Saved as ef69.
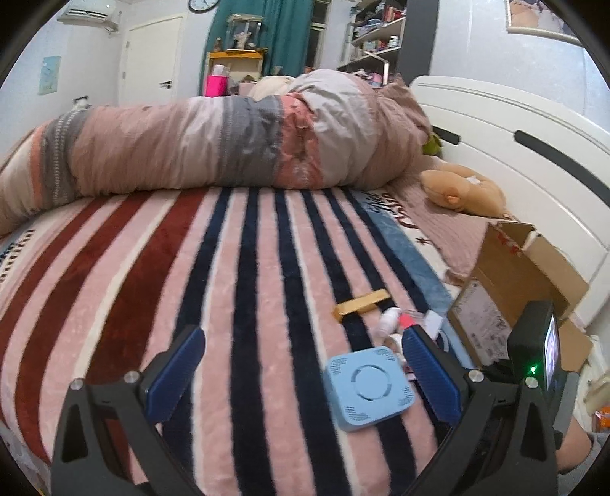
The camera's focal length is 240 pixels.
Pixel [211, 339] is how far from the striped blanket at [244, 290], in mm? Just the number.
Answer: 88
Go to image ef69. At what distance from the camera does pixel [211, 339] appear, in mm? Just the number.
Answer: 238
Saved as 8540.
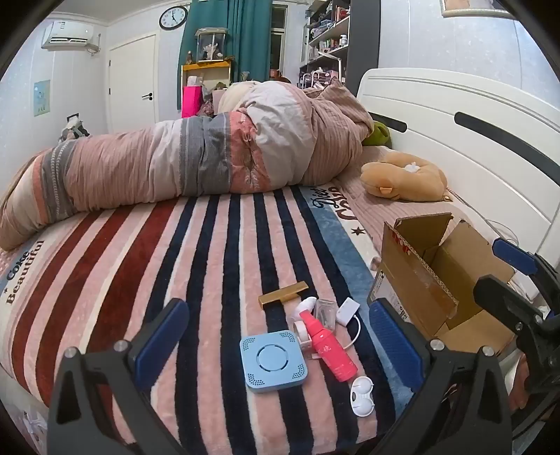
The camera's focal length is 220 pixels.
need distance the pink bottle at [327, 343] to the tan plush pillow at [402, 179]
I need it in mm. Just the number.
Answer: 471
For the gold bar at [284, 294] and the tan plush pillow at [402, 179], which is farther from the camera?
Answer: tan plush pillow
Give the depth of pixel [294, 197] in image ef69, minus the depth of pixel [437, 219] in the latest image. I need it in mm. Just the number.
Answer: 308
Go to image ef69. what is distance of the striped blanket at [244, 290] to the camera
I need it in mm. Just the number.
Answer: 307
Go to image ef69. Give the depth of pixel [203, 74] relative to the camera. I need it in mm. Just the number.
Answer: 1878
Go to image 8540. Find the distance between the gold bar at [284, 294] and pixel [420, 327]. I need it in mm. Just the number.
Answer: 219
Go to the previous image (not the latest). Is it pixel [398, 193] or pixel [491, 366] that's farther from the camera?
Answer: pixel [398, 193]
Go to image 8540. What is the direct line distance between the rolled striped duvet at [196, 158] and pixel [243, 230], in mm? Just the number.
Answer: 253
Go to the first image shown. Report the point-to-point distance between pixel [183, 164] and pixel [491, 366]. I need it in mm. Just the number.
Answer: 663
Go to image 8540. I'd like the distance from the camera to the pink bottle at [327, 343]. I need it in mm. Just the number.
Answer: 253
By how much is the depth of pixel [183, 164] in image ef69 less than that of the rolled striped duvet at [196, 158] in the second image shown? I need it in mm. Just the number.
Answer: 84
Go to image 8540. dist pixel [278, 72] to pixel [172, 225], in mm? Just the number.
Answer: 2807
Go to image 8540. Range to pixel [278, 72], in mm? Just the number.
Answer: 2264
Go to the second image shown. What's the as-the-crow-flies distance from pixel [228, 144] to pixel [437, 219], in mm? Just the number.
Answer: 544
